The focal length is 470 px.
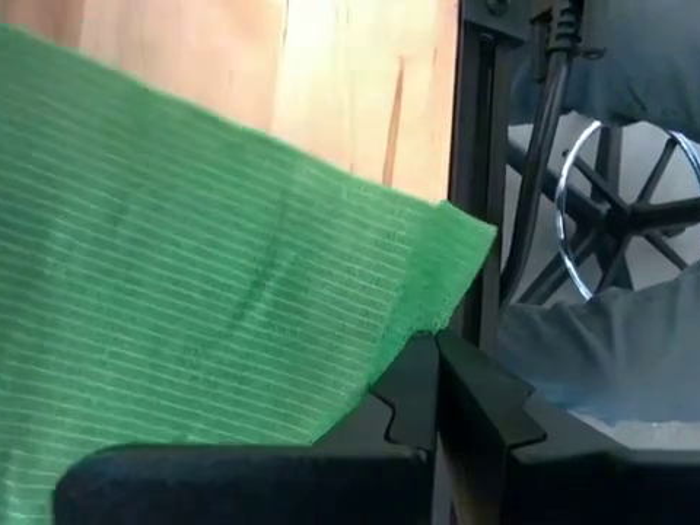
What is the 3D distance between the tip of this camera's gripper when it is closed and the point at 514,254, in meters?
0.054

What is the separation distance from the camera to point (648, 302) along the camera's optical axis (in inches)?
18.03

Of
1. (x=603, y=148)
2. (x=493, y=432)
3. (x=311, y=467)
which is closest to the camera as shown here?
(x=311, y=467)

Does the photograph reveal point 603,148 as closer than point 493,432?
No

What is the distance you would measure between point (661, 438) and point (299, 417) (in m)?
1.406

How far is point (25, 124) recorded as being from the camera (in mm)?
102

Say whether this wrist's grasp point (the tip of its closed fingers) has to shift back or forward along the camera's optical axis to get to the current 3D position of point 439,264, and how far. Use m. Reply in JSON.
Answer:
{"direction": "forward", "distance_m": 0.021}

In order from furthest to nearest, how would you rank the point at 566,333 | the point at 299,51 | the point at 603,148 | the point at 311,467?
1. the point at 603,148
2. the point at 566,333
3. the point at 299,51
4. the point at 311,467

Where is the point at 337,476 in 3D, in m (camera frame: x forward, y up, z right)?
(0.035, -0.016, -0.001)

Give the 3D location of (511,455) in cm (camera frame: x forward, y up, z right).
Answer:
(5.6, -2.3, 2.0)

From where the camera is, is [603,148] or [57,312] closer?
[57,312]

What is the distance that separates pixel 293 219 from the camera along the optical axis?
0.118 m

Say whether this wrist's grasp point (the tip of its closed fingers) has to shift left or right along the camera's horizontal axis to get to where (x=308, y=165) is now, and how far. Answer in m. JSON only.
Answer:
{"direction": "left", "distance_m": 0.029}

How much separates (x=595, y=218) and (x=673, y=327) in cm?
65.8

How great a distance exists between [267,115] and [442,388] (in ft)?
0.265

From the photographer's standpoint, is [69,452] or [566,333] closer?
[69,452]

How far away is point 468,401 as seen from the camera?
0.237ft

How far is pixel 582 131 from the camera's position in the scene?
0.987m

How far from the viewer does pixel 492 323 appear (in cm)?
14.3

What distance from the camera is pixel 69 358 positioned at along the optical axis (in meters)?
0.105

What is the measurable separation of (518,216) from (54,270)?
12.1 centimetres

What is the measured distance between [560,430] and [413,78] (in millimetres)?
110

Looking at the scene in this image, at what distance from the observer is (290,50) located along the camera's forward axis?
0.126 metres

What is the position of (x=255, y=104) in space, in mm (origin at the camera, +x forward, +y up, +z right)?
(122, 40, -24)

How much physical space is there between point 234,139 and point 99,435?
0.073 meters

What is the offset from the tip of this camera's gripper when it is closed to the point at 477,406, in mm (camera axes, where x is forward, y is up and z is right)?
(-40, -1, 0)

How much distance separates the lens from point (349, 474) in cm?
3.5
